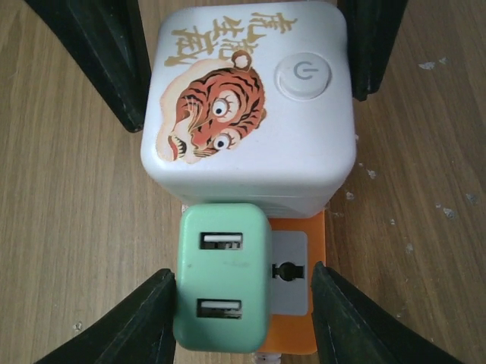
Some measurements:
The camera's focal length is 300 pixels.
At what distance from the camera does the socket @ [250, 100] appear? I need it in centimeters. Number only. 7.7
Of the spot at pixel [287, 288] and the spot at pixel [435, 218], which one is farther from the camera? spot at pixel [435, 218]
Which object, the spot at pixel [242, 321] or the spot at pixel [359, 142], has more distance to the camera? spot at pixel [359, 142]
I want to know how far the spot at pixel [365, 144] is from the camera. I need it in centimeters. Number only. 16.9
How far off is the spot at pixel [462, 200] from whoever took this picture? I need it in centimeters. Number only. 15.5
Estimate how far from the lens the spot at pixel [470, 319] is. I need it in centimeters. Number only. 13.8
